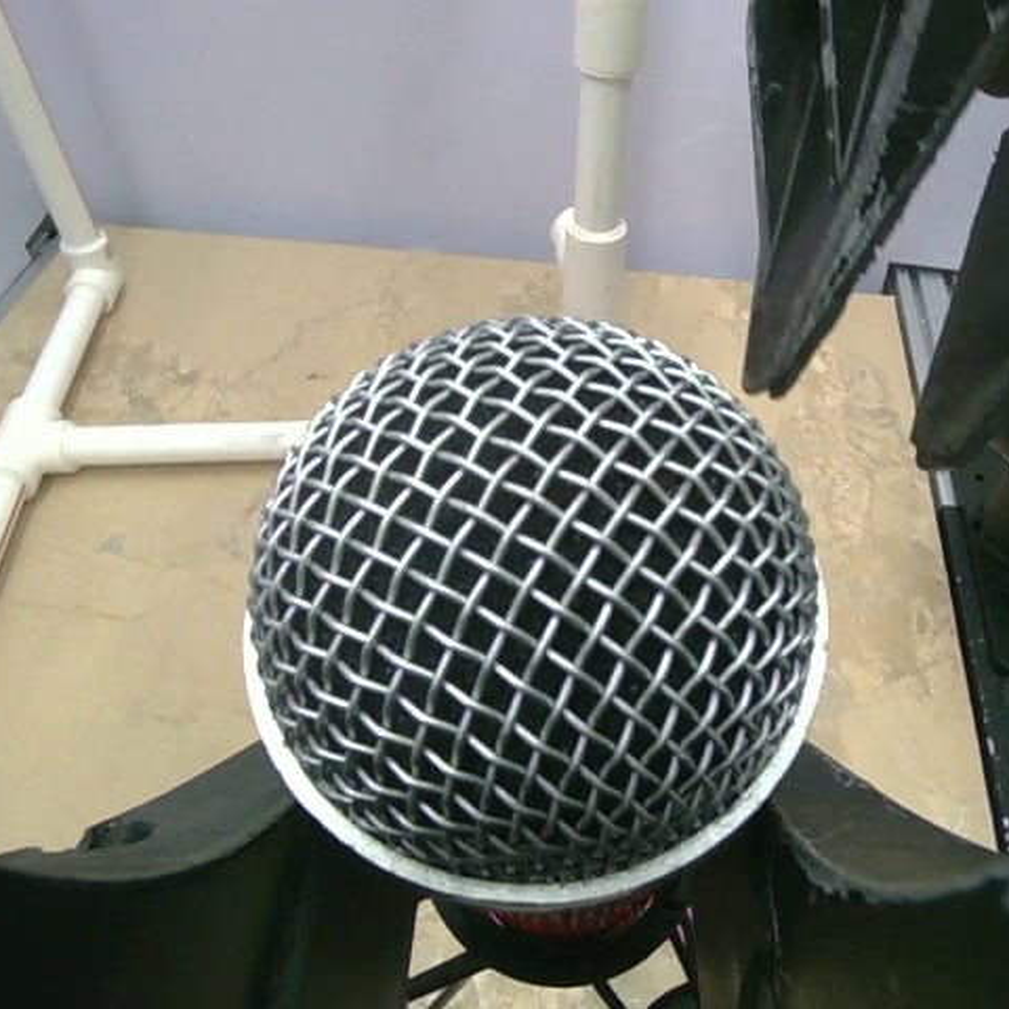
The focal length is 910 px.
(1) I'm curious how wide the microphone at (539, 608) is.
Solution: Close to 5.0 centimetres.
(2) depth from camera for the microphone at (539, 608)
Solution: The microphone at (539, 608) sits about 6.5 centimetres away.
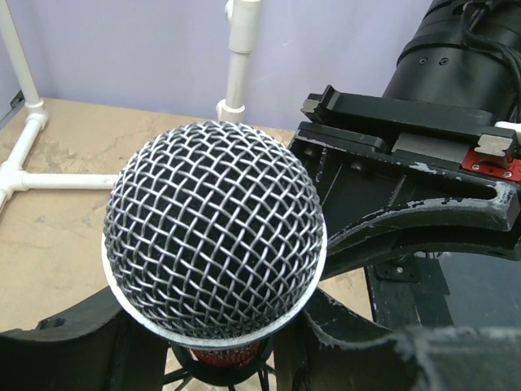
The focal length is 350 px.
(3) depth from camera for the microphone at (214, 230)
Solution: The microphone at (214, 230) sits about 6.5 centimetres away.
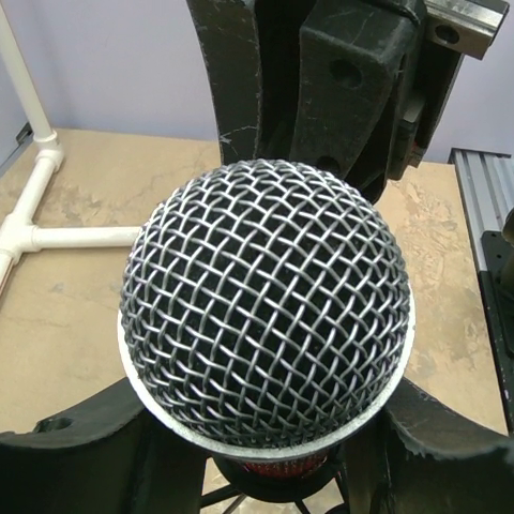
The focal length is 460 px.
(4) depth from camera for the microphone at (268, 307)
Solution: The microphone at (268, 307) sits about 6.6 centimetres away.
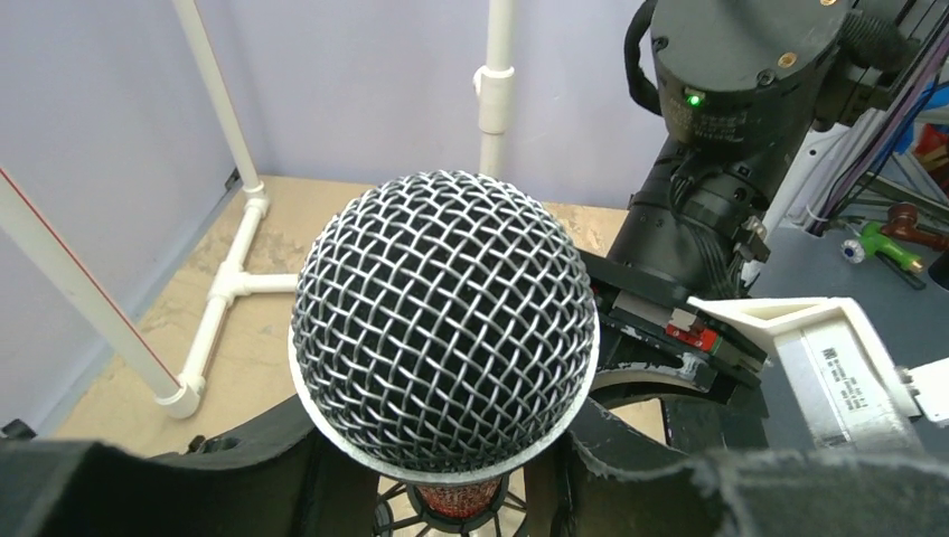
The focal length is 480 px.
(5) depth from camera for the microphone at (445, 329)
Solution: The microphone at (445, 329) sits about 6.7 centimetres away.
